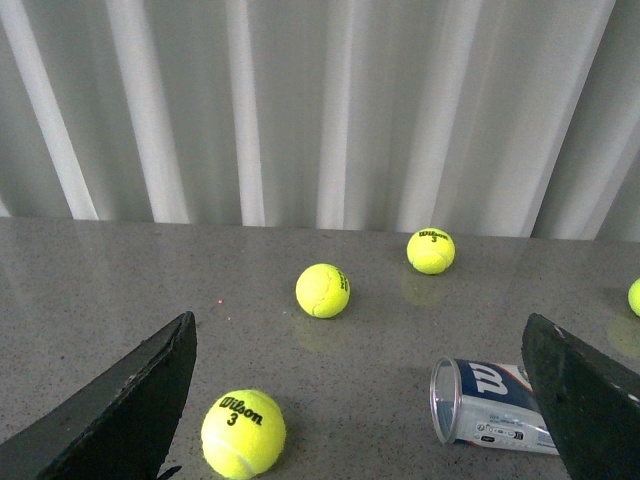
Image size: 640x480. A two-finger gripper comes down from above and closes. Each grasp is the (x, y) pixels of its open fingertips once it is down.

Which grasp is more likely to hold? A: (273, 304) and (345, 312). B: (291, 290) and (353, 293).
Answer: B

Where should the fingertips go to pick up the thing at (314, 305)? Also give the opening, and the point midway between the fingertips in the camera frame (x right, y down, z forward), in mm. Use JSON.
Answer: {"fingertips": [[287, 289], [358, 294]], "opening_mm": 90, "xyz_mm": [4, 58, 505]}

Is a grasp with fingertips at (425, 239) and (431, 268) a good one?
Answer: Yes

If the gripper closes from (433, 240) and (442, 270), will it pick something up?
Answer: Yes

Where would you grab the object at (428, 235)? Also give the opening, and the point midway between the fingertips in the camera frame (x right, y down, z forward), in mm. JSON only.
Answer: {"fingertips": [[401, 249], [460, 256]], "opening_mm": 88, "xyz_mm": [168, 10, 600]}

